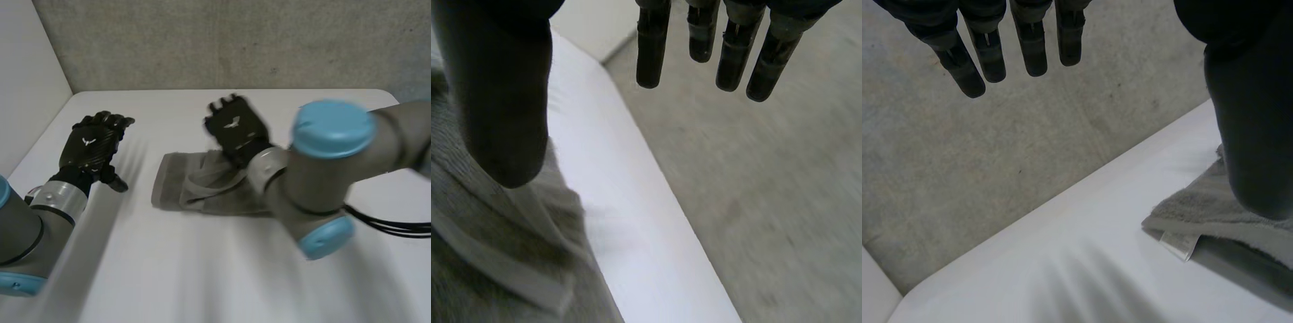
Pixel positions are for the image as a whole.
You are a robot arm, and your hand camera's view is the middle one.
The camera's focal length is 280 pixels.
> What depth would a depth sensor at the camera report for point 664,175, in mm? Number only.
708
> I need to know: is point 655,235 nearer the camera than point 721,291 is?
Yes.
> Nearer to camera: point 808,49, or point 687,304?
point 687,304
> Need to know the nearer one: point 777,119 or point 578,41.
point 777,119
